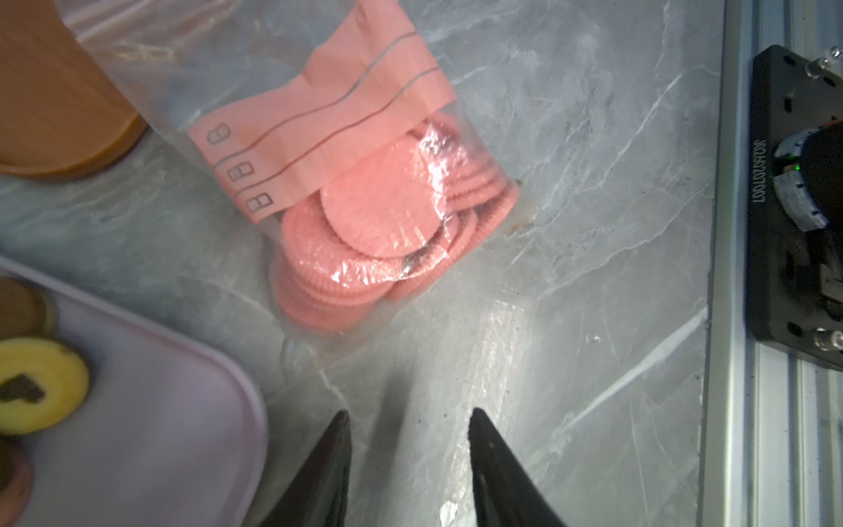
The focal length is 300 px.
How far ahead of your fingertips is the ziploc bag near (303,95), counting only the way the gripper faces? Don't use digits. Two inches
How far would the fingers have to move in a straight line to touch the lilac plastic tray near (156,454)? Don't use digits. Four inches
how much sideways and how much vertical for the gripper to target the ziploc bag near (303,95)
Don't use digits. One inch left, then three inches up
